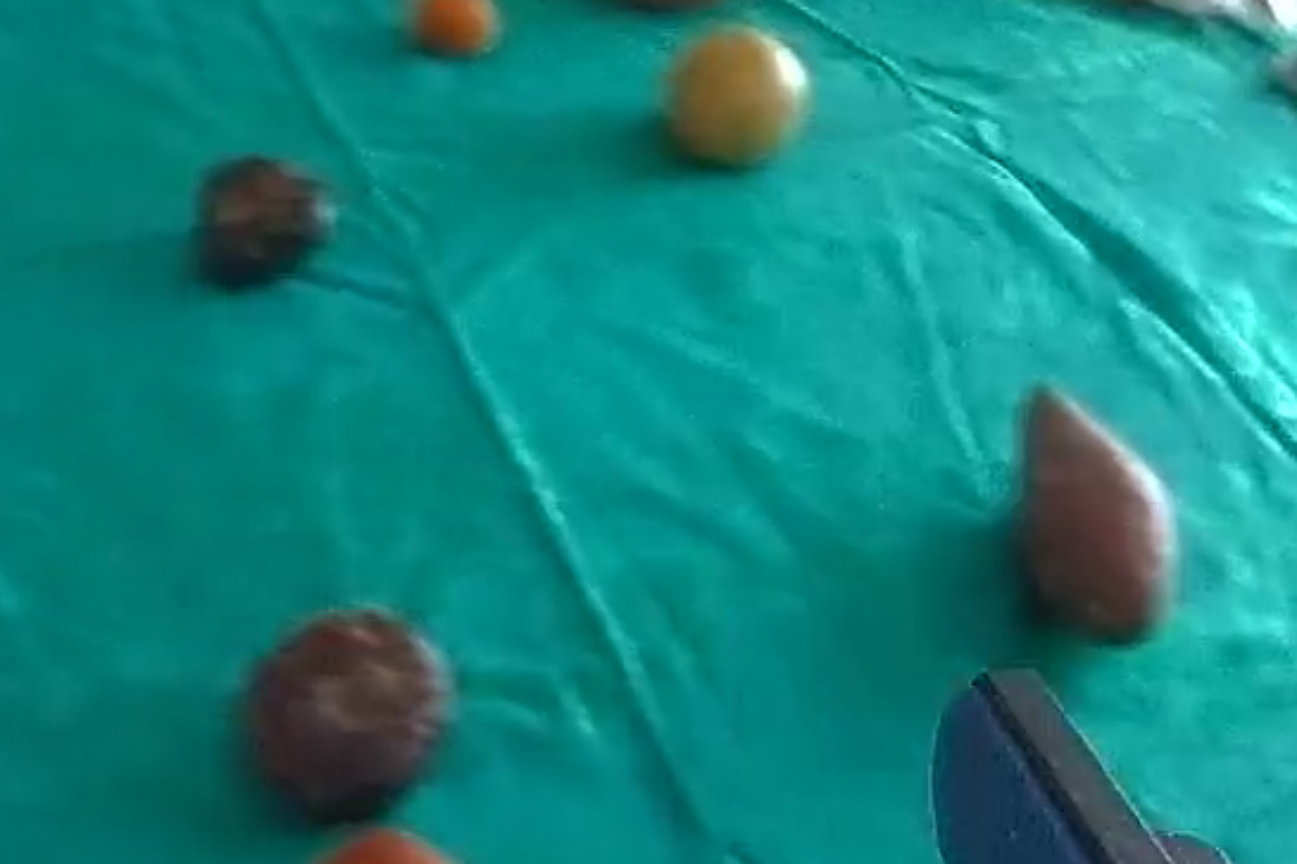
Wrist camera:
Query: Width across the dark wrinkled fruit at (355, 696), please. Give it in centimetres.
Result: 3.8 cm
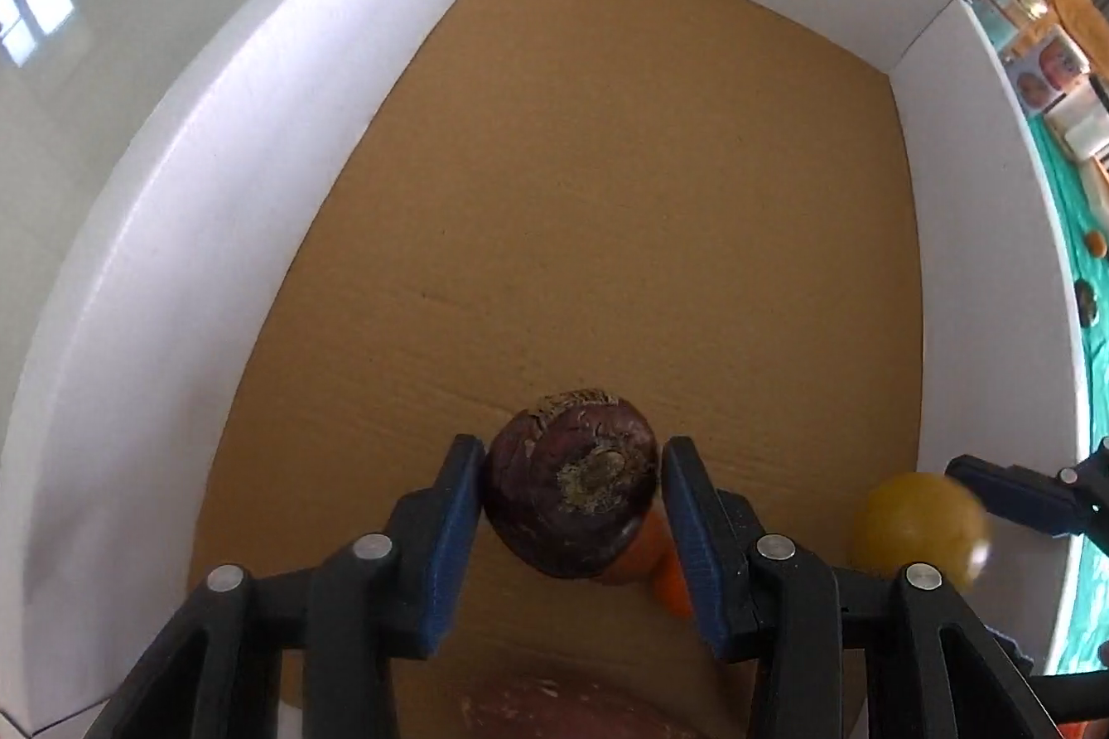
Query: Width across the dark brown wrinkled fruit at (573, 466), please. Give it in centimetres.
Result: 3.6 cm
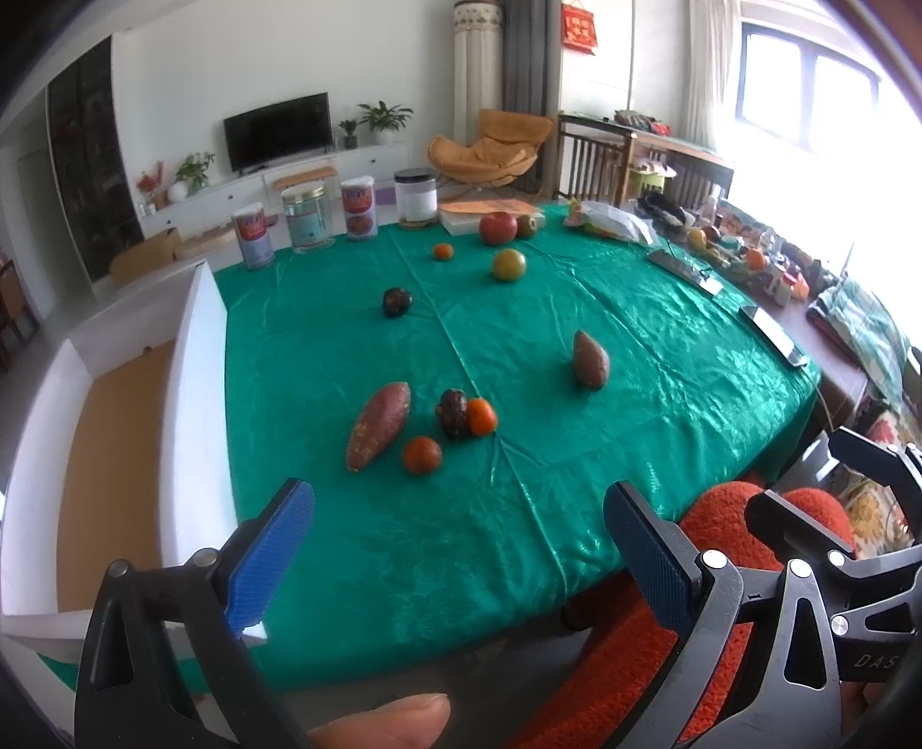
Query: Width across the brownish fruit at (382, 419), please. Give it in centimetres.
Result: 3.7 cm
